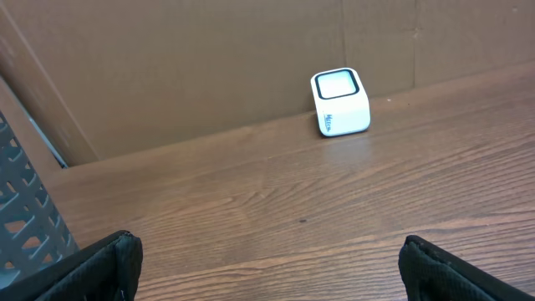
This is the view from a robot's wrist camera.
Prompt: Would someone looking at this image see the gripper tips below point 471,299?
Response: Nope.

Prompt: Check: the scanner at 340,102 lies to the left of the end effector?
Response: Nope

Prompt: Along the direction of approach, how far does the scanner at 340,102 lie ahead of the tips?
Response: Roughly 15.3 in.

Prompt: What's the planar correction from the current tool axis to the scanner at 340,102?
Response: 4.9 in to the right, then 2.3 in down.

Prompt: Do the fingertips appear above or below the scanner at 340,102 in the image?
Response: Below.

